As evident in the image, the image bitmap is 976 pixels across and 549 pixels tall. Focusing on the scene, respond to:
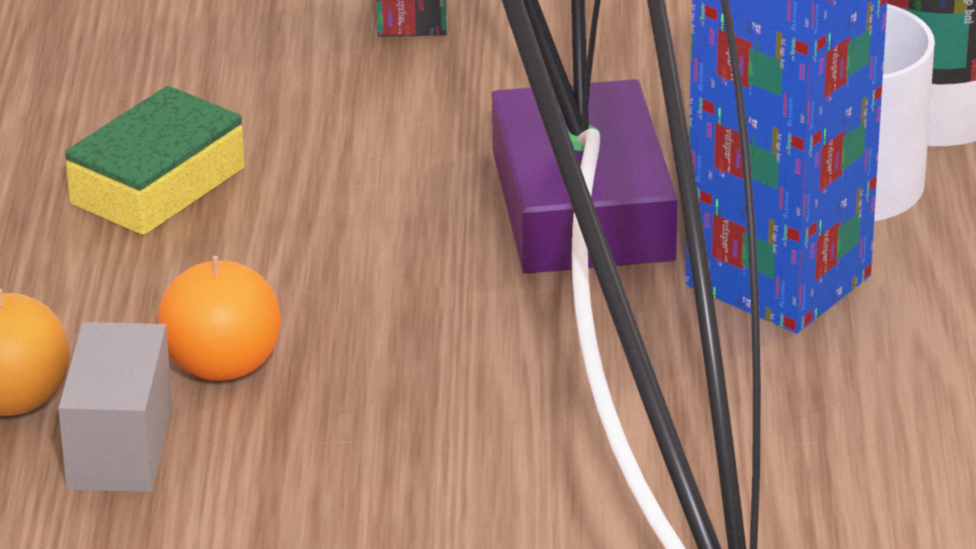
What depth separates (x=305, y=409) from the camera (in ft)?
5.700

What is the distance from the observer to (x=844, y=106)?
1.737 metres

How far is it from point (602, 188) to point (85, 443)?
12.67 inches

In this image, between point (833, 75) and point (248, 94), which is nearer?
point (833, 75)

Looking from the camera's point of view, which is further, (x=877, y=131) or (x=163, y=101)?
(x=163, y=101)

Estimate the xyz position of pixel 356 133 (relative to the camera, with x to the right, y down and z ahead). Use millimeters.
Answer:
(-74, -79, 1950)

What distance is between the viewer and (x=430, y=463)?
5.577 ft

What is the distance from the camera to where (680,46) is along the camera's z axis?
2.025 metres

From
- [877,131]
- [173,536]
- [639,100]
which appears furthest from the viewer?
[639,100]

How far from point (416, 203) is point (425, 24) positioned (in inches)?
6.99

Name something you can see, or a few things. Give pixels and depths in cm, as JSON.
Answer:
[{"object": "block", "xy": [116, 406], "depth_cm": 165.9}]

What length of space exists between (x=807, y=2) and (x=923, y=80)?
18.4 cm

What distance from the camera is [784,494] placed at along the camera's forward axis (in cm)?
167.6

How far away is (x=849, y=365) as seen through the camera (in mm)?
1762

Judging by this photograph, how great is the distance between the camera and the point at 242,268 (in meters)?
1.746

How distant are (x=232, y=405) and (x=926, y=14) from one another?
444mm

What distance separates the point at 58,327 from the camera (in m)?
1.723

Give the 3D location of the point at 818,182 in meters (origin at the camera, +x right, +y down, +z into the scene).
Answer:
(0.166, -0.046, 1.744)
